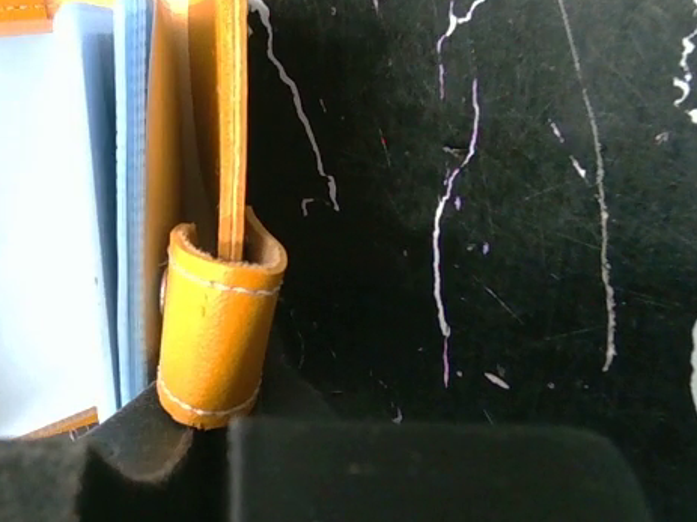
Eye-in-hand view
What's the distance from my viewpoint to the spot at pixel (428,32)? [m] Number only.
0.106

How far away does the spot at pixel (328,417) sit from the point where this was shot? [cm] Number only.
8.8

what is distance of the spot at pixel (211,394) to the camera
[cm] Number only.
8.3

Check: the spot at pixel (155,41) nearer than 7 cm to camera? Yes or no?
No.

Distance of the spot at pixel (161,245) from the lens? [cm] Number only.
9.8

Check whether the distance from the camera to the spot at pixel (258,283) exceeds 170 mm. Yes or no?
No.

